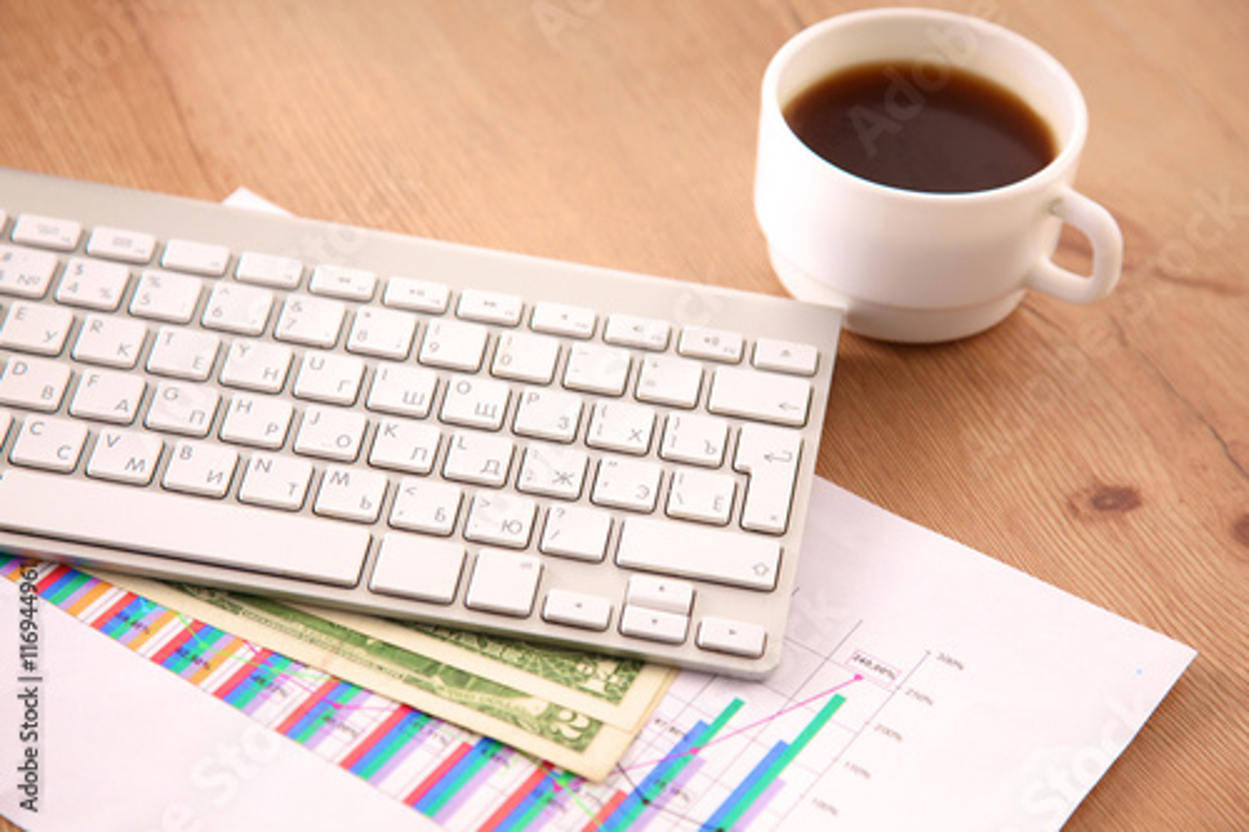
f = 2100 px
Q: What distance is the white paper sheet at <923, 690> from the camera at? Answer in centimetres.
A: 52.6
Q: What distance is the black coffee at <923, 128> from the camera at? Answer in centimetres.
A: 58.9
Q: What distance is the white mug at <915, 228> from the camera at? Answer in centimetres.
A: 55.7
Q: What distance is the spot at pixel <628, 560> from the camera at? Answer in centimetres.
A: 53.3
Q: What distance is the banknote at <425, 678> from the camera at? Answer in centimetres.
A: 52.6
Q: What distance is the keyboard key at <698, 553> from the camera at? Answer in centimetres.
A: 53.4
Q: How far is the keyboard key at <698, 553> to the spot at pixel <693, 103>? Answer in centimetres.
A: 19.2
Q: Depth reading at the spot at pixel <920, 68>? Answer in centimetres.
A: 59.9
